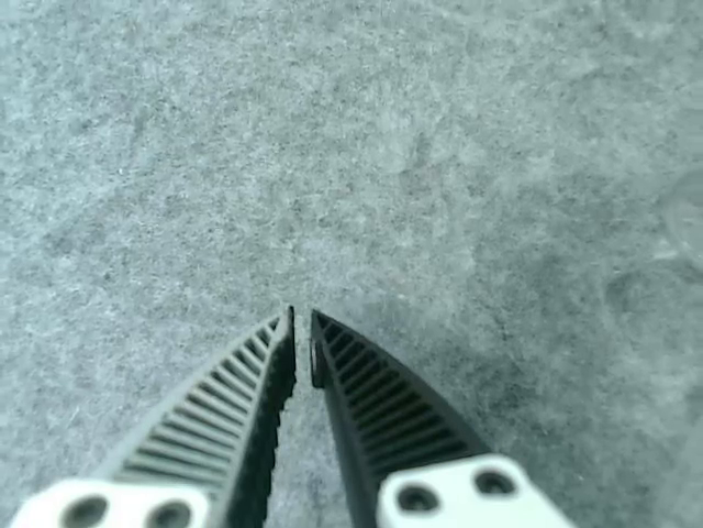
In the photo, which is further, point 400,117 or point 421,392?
point 400,117

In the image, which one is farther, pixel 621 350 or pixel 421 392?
pixel 621 350

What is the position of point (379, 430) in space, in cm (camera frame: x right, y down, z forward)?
(0.5, 3.0, 9.2)

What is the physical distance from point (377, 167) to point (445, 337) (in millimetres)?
60

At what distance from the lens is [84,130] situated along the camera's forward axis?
0.172m

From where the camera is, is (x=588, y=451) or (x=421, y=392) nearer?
(x=421, y=392)

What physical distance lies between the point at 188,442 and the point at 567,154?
0.143 metres

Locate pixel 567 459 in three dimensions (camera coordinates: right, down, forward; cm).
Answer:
(6.1, 5.3, 14.0)

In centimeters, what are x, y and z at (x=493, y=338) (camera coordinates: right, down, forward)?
(4.3, 2.1, 14.9)

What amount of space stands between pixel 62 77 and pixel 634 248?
203mm

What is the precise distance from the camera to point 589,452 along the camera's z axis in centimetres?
14.0

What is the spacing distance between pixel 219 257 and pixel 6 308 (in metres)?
0.068

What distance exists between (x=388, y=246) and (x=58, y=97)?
0.128m

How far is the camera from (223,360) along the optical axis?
0.112 meters

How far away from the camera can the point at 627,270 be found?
0.154 m

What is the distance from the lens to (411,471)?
0.080 m

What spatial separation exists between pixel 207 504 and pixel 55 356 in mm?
107

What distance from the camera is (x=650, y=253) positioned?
0.508ft

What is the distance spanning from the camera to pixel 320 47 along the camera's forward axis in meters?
0.178

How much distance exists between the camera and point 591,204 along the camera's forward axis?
0.524 feet

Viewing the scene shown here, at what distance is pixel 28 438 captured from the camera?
0.479ft
